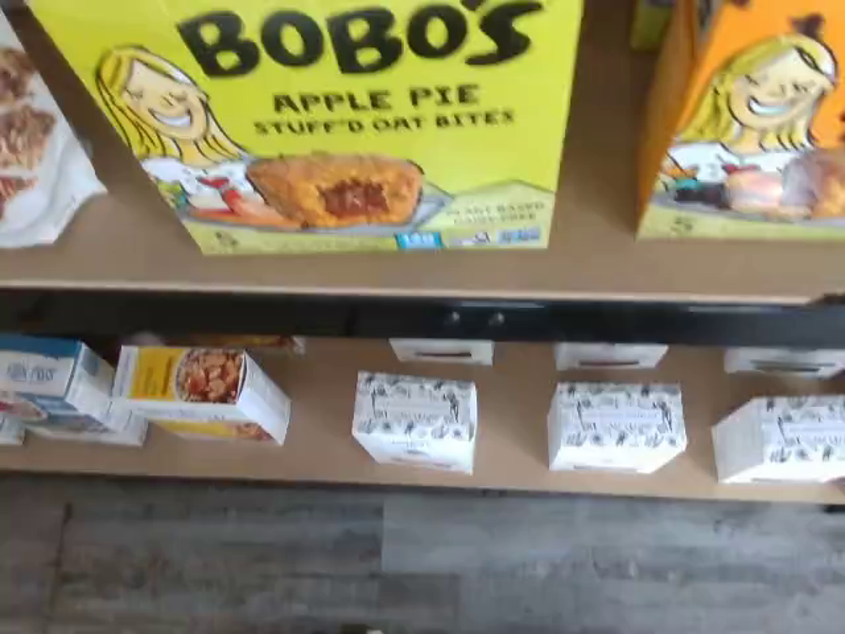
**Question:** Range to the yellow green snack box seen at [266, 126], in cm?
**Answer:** 26.8 centimeters

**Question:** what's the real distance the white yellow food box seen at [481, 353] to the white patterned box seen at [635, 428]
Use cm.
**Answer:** 24.7 centimeters

